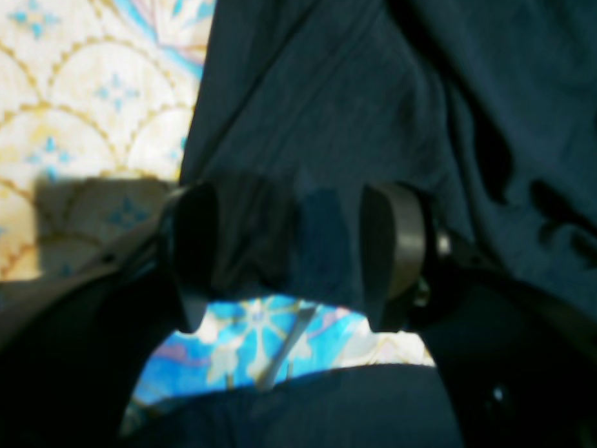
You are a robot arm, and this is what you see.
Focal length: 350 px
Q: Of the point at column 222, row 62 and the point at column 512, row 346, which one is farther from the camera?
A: The point at column 222, row 62 is more distant.
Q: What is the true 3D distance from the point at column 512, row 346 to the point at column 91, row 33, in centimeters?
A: Roughly 13.6 cm in a straight line.
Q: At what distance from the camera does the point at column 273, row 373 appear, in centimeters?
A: 14.4 cm or so.
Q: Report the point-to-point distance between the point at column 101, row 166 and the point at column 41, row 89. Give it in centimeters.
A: Approximately 2.6 cm.
